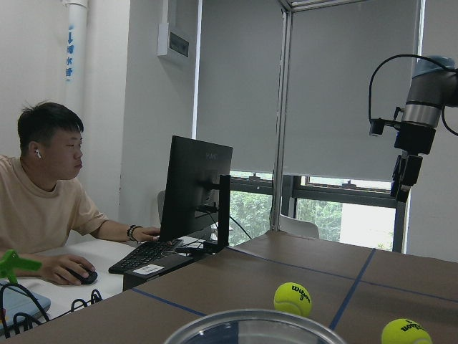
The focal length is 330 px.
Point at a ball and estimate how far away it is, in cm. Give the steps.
Location: (291, 297)
Opposite edges: (274, 293), (311, 302)
Span in the image = sqrt((311 - 274)^2 + (302 - 293)^2) = 38 px
Physical span: about 6.7 cm
Distance from the camera = focal length * physical span / span in the image = 330 * 6.7 / 38 = 58.2 cm
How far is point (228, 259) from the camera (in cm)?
95.5
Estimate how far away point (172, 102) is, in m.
2.683
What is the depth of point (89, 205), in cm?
136.4
